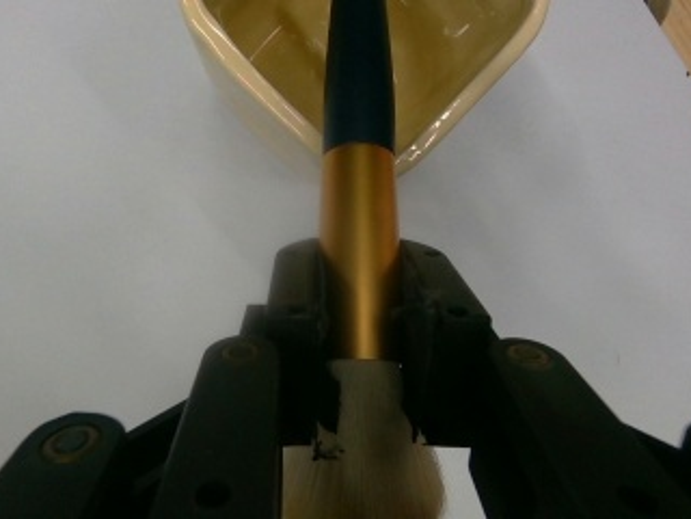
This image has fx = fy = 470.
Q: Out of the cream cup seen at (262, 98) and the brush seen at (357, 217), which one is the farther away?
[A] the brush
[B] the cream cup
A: [B] the cream cup
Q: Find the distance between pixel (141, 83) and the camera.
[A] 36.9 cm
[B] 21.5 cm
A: [B] 21.5 cm
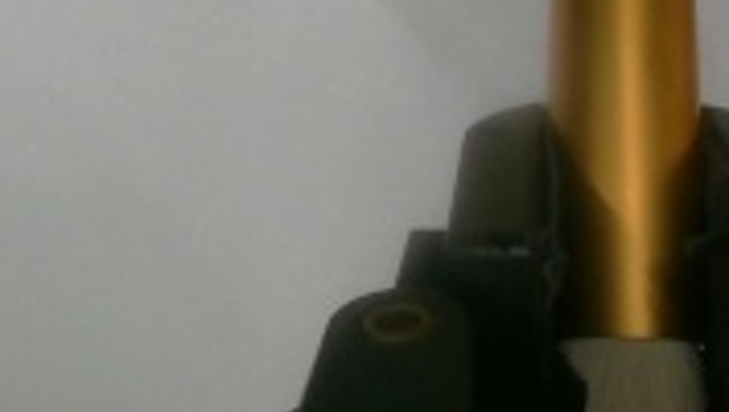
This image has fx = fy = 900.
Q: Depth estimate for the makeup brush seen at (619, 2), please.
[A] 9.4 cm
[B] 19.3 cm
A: [A] 9.4 cm
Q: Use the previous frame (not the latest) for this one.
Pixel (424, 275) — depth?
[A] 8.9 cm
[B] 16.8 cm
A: [A] 8.9 cm
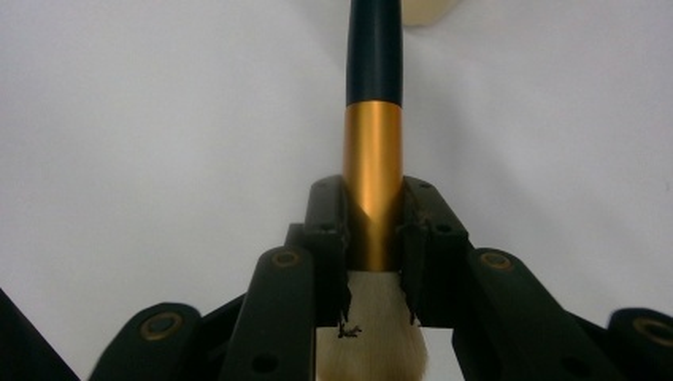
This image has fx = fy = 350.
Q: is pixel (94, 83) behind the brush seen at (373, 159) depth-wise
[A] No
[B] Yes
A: [B] Yes
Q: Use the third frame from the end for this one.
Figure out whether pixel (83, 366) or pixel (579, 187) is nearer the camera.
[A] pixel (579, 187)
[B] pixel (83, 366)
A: [B] pixel (83, 366)
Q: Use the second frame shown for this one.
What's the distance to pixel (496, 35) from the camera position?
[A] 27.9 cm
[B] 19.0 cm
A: [A] 27.9 cm
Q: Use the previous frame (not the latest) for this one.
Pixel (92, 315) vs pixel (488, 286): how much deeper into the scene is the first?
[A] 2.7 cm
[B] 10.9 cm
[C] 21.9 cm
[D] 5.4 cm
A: [C] 21.9 cm
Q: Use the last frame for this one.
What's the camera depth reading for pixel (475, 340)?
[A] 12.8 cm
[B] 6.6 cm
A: [B] 6.6 cm
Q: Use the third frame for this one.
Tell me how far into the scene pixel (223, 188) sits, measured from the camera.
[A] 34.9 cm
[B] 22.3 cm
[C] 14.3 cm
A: [B] 22.3 cm
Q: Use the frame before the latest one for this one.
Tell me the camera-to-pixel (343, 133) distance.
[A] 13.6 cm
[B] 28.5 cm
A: [B] 28.5 cm
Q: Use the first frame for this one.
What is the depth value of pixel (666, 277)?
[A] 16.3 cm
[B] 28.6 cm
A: [B] 28.6 cm
